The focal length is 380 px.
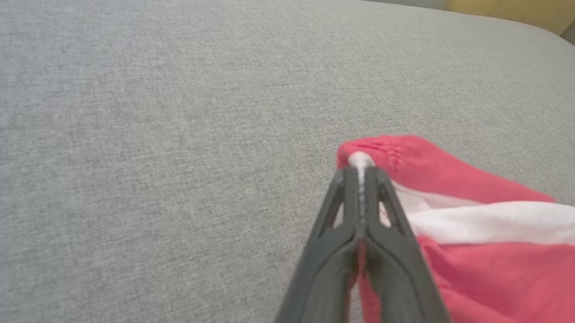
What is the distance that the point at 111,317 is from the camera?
0.477ft

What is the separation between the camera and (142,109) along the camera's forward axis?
0.20 m

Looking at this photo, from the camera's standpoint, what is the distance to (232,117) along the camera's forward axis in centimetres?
21.4

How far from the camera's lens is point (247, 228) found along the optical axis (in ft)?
0.58

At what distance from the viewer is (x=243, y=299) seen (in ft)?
0.52

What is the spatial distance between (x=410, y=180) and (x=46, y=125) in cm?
16.0

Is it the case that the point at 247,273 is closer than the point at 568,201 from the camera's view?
Yes

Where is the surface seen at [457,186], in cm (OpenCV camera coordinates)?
(6.2, 0.9, 13.2)

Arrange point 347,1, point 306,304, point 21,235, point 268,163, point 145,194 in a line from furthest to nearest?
point 347,1
point 268,163
point 145,194
point 21,235
point 306,304

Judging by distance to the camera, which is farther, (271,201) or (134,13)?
(134,13)

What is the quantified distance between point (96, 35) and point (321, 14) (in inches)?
7.11

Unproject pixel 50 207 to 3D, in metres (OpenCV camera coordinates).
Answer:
(-0.090, 0.017, 0.163)

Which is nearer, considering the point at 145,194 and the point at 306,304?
the point at 306,304

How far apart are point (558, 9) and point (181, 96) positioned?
2.631ft

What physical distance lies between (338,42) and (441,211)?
204mm

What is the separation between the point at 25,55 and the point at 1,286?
0.12 metres

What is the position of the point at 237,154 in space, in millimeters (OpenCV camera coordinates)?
(-24, -4, 200)

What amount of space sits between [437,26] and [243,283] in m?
0.35

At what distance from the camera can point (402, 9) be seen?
0.40 meters

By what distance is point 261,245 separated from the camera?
6.84 inches

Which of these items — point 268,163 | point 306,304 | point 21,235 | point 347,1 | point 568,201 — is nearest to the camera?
point 306,304

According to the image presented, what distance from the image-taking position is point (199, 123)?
0.678ft

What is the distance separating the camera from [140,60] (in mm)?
227
